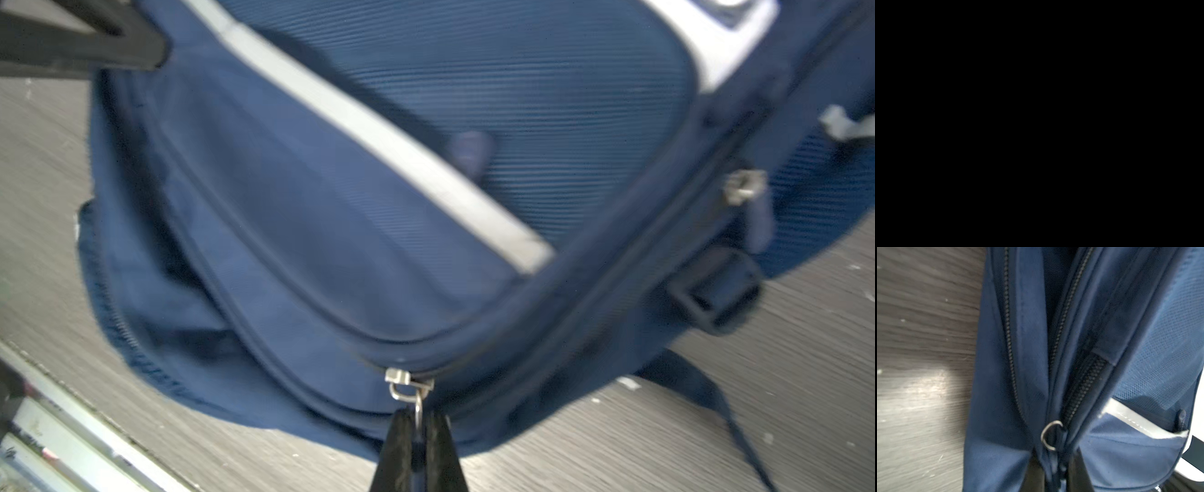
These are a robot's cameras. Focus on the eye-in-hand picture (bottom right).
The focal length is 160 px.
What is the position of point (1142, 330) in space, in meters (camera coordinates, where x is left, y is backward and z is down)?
(-0.041, -0.060, -0.014)

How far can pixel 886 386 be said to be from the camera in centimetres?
9.2

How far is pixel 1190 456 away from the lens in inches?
23.53

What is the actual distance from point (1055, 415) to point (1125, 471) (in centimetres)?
9.4

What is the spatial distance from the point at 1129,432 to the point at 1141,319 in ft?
0.329

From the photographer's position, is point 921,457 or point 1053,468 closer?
point 1053,468

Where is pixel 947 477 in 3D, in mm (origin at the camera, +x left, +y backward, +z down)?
(77, -144, 84)

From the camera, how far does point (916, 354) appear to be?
0.093 meters

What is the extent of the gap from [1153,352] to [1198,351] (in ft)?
0.221

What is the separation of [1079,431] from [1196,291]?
0.090 m

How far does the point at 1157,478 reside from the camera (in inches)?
5.86

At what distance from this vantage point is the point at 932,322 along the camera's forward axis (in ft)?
0.299

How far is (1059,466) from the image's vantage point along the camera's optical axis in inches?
3.18

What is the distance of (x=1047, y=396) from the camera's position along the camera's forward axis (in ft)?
0.283

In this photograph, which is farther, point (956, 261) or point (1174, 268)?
point (956, 261)

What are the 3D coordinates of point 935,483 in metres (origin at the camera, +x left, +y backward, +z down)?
(0.083, -0.139, 0.085)

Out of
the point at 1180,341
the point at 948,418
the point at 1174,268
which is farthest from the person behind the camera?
the point at 948,418

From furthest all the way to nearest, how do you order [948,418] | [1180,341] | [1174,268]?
[948,418] > [1180,341] > [1174,268]

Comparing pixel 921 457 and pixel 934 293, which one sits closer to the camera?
pixel 934 293

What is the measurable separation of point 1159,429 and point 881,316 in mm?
204

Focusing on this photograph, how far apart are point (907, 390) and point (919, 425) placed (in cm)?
2.6

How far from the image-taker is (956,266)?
0.280 ft

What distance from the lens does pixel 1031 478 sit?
67 millimetres
